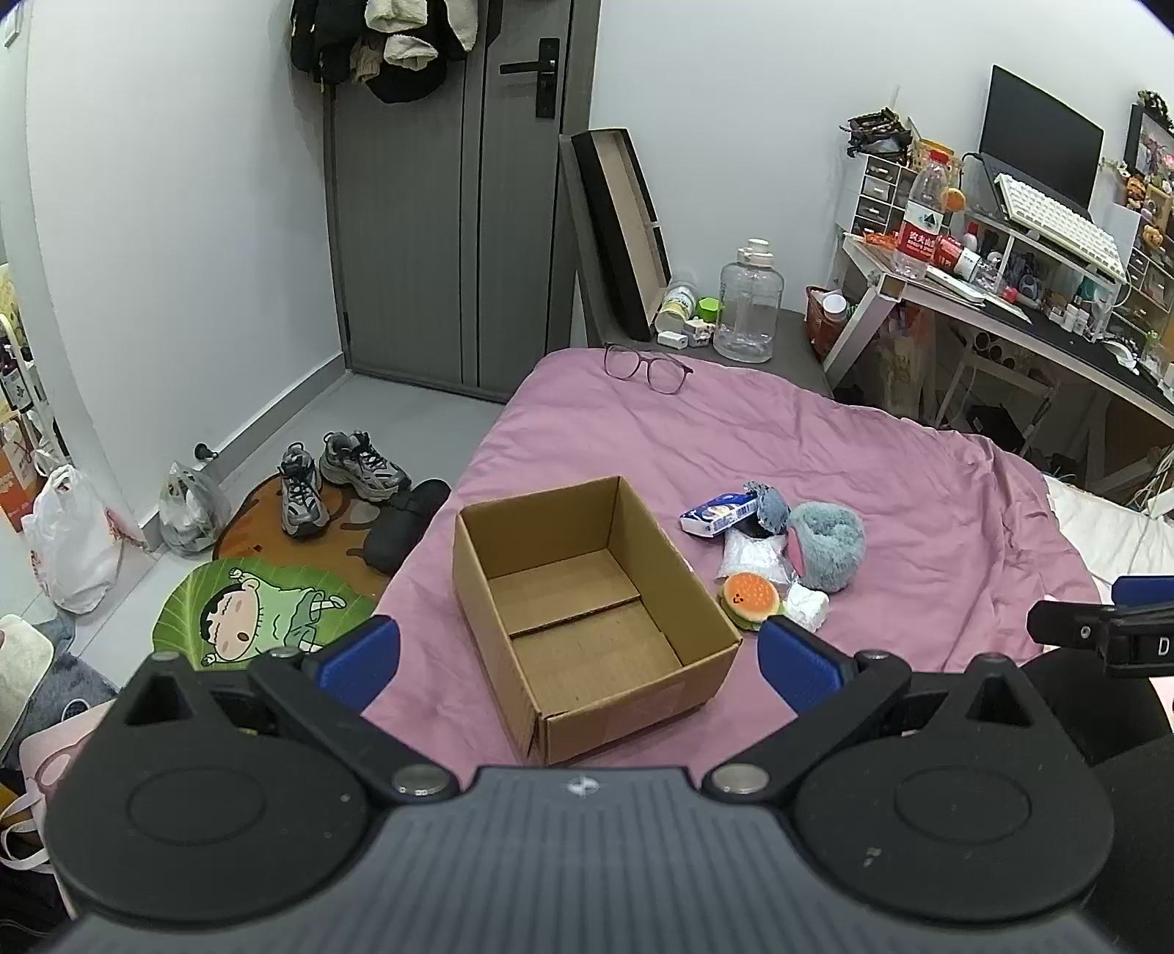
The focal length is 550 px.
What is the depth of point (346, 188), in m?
1.330
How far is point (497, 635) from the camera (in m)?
0.379
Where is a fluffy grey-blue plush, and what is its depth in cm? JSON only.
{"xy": [829, 531], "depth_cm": 50.9}
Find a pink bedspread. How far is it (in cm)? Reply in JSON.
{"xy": [968, 544], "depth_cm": 58.2}
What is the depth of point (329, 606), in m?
0.998
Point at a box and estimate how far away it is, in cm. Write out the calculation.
Position in the image: (601, 637)
Endpoints: (478, 647), (689, 568)
Apparent size = sqrt((689 - 478)**2 + (647 - 568)**2) = 225 px
Real size ~ 17.8 cm
Distance from the camera = focal length * real size / apparent size = 550 * 17.8 / 225 = 43.5 cm
